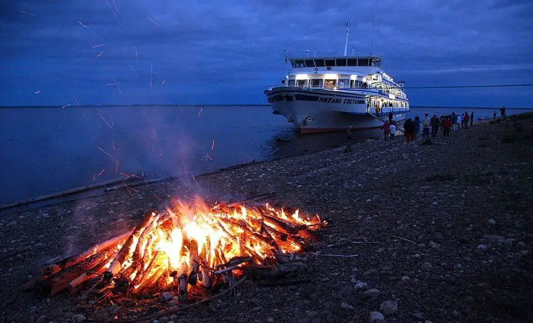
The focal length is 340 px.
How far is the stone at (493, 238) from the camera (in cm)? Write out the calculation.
Opposite edges: (483, 236), (505, 237)
Actual size: about 33.8 cm
Size in the image = sqrt((505 - 483)^2 + (237 - 236)^2) = 22 px
Distance from the camera = focal length * actual size / size in the image = 340 * 33.8 / 22 = 522.4 cm
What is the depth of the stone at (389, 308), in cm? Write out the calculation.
Opposite edges: (380, 308), (398, 308)
Actual size: about 21.4 cm
Size in the image = 398 - 380 = 18 px
Distance from the camera = focal length * actual size / size in the image = 340 * 21.4 / 18 = 404.2 cm
